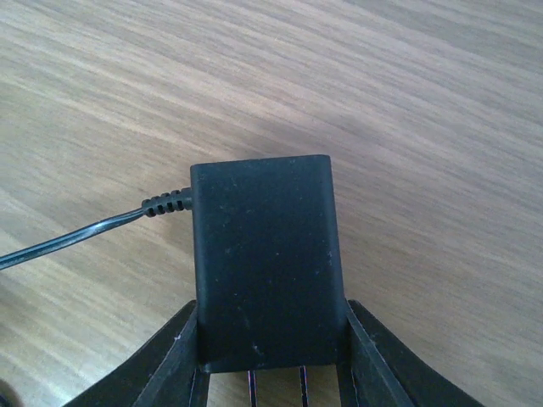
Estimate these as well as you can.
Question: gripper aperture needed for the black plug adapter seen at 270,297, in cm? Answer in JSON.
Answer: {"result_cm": 3.3}

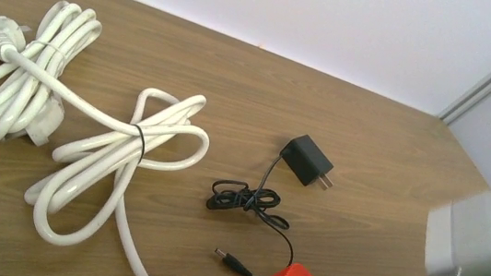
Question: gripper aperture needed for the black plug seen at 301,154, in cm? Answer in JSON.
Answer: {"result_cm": 3.8}

